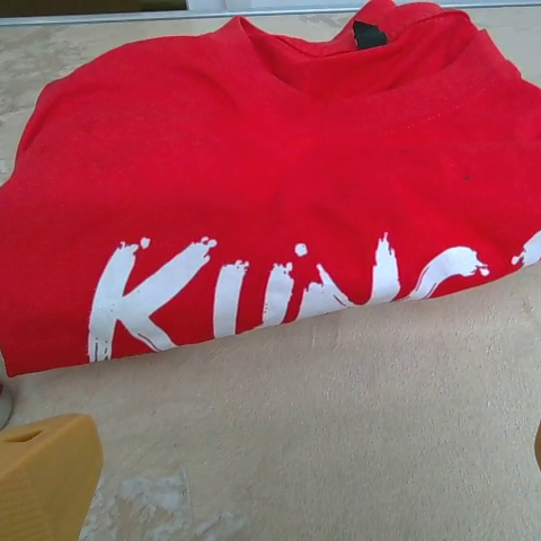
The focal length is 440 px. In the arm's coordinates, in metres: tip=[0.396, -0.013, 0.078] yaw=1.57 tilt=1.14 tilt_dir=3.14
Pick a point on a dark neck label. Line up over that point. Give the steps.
Dark neck label: at (369, 34)
Where the gripper would land: (312, 495)
Offset right in the picture ≈ 0.028 m
Offset up in the picture ≈ 0.197 m
Picture right, in the arm's axes = (cos(yaw), sin(yaw)) = (cos(1.57), sin(1.57)) = (0.001, 1.000)
Picture up, in the arm's axes = (-sin(yaw), cos(yaw)) = (-1.000, 0.001)
Move = offset right × picture right + offset up × picture up = 0.028 × (0.001, 1.000) + 0.197 × (-1.000, 0.001) = (-0.197, 0.028) m
Target = tip + move = (0.396, -0.013) + (-0.197, 0.028) = (0.199, 0.015) m
Distance to move = √((-0.197)² + 0.028²) = 0.199 m
Lined up to begin with (within 0.02 m)? 0.199 ≥ 0.02, so no
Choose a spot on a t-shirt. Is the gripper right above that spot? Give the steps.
T-shirt: at (292, 182)
Where the gripper would land: (312, 495)
Offset right in the picture ≈ -0.009 m
Offset up in the picture ≈ 0.108 m
Picture right, in the arm's axes = (cos(yaw), sin(yaw)) = (cos(1.57), sin(1.57)) = (0.001, 1.000)
Picture up, in the arm's axes = (-sin(yaw), cos(yaw)) = (-1.000, 0.001)
Move = offset right × picture right + offset up × picture up = -0.009 × (0.001, 1.000) + 0.108 × (-1.000, 0.001) = (-0.108, -0.009) m
Target = tip + move = (0.396, -0.013) + (-0.108, -0.009) = (0.288, -0.022) m
Distance to move = √((-0.108)² + (-0.009)²) = 0.108 m
Lined up (within 0.02 m)? 0.108 ≥ 0.02, so no
